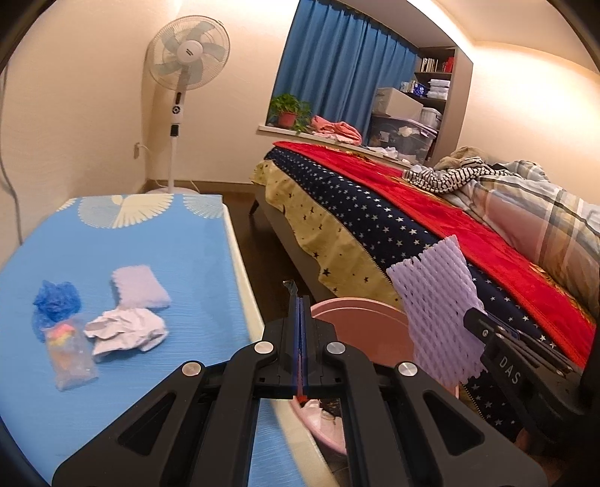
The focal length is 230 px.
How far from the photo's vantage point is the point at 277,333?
92 millimetres

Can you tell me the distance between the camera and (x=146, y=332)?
18.1 centimetres

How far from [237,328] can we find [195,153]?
141.3 cm

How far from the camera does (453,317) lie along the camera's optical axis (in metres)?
0.16

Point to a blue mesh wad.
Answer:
(56,304)

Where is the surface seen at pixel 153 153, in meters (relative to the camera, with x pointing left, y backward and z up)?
(0.943, -1.188, 0.586)

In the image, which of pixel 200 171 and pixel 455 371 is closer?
pixel 455 371

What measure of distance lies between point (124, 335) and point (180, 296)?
102mm

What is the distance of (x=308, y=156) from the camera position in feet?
2.39

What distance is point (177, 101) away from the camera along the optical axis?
3.078 feet

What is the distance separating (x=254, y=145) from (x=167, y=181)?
2.084ft

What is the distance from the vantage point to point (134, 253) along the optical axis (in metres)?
0.30

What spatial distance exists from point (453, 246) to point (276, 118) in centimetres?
179.3

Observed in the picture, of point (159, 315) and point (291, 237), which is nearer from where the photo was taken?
point (159, 315)

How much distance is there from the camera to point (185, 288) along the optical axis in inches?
10.81

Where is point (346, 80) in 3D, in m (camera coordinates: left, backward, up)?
(-0.475, -1.917, 1.701)

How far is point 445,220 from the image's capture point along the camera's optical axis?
0.37m

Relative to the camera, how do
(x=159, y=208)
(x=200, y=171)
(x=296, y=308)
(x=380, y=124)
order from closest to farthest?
(x=296, y=308) → (x=159, y=208) → (x=200, y=171) → (x=380, y=124)

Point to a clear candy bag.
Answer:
[71, 354]
